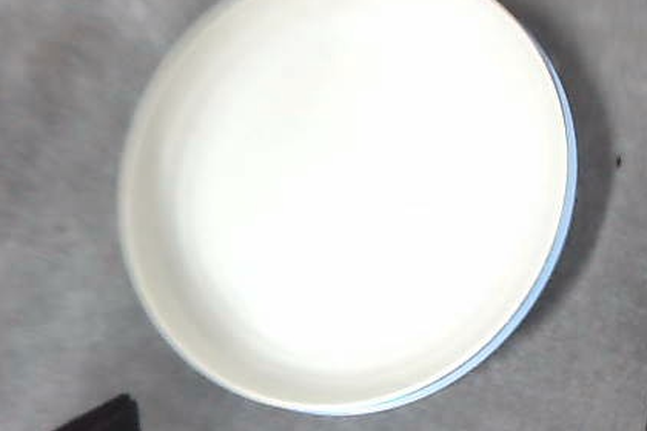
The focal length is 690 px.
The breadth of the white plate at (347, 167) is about 20.7 centimeters.
